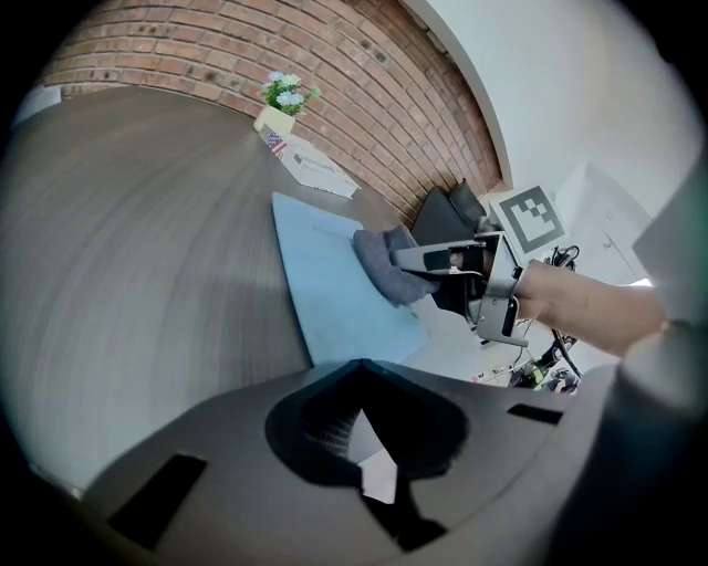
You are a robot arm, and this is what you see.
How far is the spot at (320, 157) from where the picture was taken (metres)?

0.340 m, roughly.

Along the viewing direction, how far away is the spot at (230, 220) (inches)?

It's 4.9 in away.

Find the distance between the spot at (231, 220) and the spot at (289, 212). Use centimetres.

I get 6.2 cm.

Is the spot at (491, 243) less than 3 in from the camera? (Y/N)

N

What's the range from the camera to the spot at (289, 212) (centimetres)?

That's 17.0 cm.

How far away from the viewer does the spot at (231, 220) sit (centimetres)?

Roughly 12.5 cm from the viewpoint.

